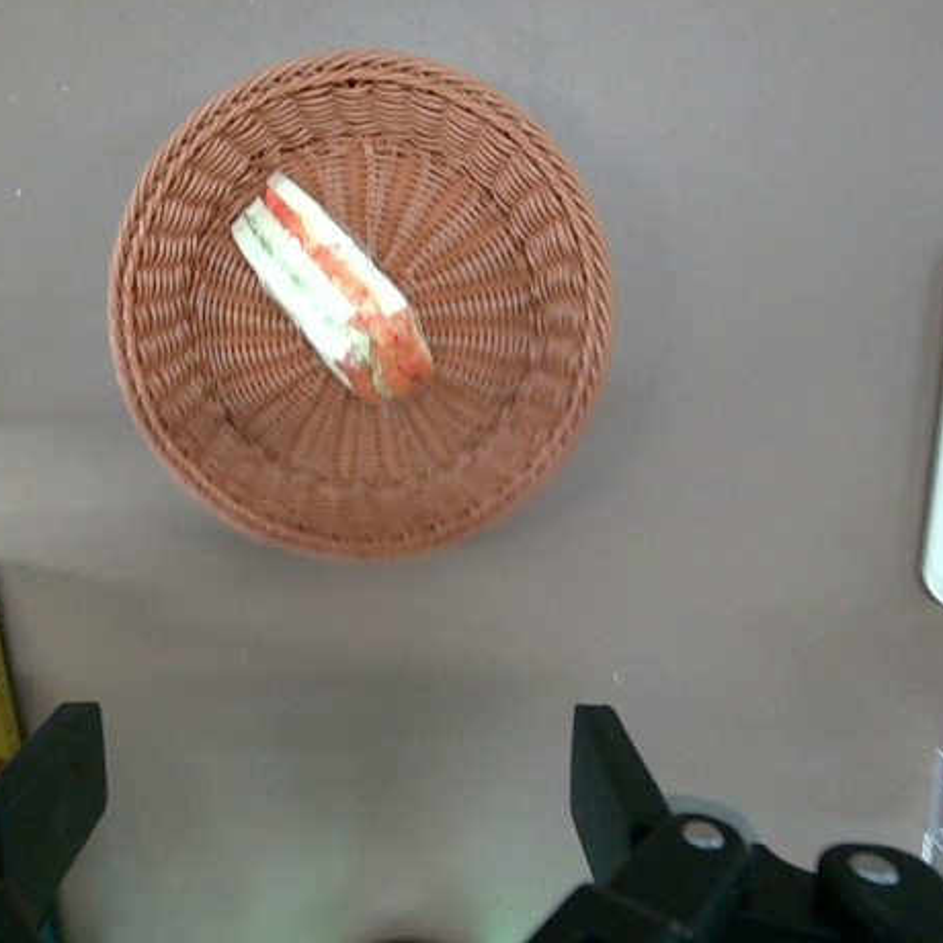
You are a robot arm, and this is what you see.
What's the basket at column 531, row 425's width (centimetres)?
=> Around 29.0 centimeters
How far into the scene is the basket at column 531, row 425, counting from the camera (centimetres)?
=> Around 49.9 centimeters
